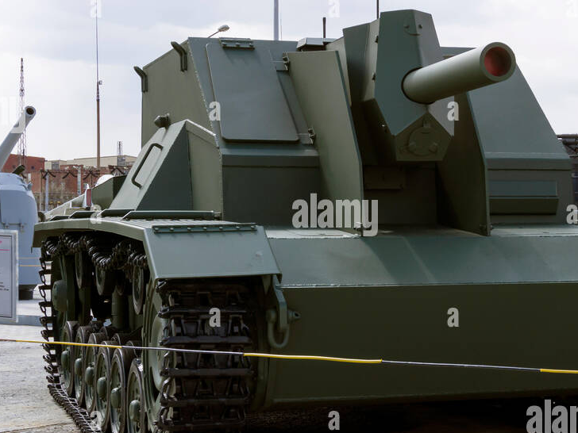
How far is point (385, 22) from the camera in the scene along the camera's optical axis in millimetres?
7427

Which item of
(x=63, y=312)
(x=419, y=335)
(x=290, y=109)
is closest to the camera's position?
(x=419, y=335)

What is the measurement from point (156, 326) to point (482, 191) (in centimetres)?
235

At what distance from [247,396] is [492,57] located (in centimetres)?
232

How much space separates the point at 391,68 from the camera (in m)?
7.37

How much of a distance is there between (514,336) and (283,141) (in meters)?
2.20

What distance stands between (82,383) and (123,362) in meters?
1.72

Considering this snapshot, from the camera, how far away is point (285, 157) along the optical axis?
25.7ft

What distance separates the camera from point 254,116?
8.03 meters

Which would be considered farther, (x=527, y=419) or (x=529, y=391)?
(x=527, y=419)

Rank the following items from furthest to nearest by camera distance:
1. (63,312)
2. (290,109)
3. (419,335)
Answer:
(63,312) > (290,109) > (419,335)

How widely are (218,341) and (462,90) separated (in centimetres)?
207

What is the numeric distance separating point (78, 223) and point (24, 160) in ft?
185

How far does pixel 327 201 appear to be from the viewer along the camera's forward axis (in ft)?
25.2

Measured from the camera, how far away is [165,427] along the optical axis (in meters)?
6.20

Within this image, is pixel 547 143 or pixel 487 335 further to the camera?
pixel 547 143

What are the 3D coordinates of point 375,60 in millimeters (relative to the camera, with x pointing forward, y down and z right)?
(7394, -1023, 571)

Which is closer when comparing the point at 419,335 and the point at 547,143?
the point at 419,335

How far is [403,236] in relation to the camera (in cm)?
716

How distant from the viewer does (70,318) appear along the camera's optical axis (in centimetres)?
1047

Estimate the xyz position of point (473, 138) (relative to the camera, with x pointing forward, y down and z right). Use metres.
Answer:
(7.50, -0.52, 1.24)

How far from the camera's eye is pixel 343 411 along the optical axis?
9659mm

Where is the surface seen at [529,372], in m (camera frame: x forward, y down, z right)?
(6.88, 0.96, 1.49)
